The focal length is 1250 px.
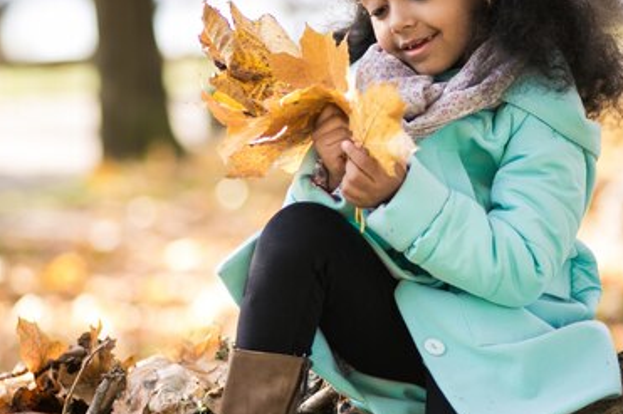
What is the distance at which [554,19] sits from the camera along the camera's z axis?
111 inches

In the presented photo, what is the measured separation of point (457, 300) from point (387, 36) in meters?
0.63

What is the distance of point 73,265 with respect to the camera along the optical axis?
285 inches

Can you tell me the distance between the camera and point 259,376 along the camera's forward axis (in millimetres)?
2529

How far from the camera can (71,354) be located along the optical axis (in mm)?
3080

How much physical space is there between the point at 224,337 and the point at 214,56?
3.31 feet

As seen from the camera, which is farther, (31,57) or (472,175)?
(31,57)

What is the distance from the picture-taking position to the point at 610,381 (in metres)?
2.56

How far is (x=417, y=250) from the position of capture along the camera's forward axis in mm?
2498

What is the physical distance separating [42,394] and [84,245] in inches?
198

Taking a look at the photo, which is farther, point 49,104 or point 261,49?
point 49,104

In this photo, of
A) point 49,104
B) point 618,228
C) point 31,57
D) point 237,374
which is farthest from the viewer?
point 31,57

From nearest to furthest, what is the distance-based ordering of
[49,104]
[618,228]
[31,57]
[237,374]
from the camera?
[237,374]
[618,228]
[49,104]
[31,57]

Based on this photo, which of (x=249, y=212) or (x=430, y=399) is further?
(x=249, y=212)

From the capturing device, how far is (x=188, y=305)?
6.66m

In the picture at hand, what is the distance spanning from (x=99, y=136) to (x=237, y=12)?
844cm

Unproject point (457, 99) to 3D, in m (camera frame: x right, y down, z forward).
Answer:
(0.31, -0.23, 2.67)

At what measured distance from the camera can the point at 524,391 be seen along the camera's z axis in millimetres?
2543

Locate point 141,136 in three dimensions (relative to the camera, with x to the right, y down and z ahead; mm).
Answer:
(-1470, -611, 10790)

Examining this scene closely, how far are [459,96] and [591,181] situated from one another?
408 mm

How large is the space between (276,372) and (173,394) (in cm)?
50

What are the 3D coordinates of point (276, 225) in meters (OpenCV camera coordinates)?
(-0.07, 0.04, 2.62)

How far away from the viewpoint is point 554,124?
2.71 m
